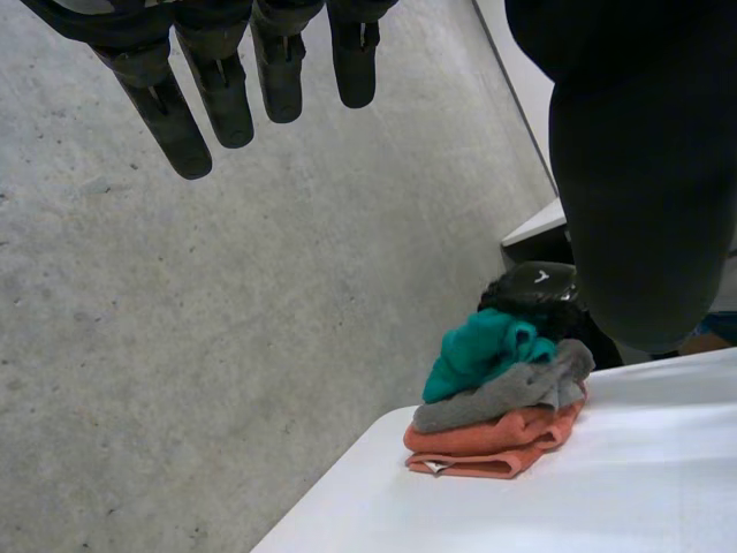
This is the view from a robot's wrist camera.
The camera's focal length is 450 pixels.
Euclidean distance point 504,101 to the orange cloth at 495,442	224.3 centimeters
range offset point 286,202 behind the orange cloth at 495,442	38.7 centimeters
distance camera to the teal cloth at 485,351	57.1 centimeters
estimated 3D distance, the teal cloth at 485,351 to point 348,248	53.1 centimeters
3D distance between the grey cloth at 495,399 and point 321,377	38.9 centimeters
shallower of point 114,101 and the grey cloth at 495,399	The grey cloth at 495,399
point 114,101 distance from point 286,202	34.3 centimeters
point 504,101 distance to camera	238.7 centimeters
